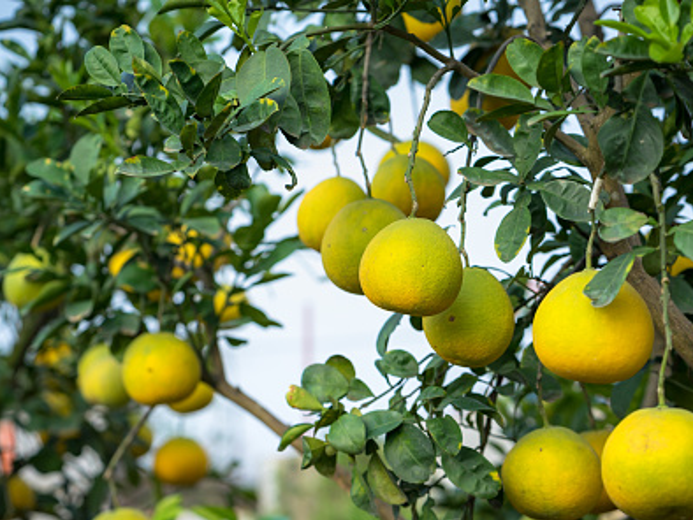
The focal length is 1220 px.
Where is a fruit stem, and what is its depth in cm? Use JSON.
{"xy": [663, 287], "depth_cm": 131.5}
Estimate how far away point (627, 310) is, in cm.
133.6
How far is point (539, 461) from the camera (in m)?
1.471
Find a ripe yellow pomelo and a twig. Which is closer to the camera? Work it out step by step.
Ripe yellow pomelo: pixel (665, 466), depth ≈ 125.6 cm
Twig: pixel (419, 134), depth ≈ 140.9 cm
Depths: 125.6 < 140.9
Closer: ripe yellow pomelo
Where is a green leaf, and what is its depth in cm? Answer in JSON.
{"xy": [632, 139], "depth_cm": 134.0}
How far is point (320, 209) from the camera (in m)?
1.635
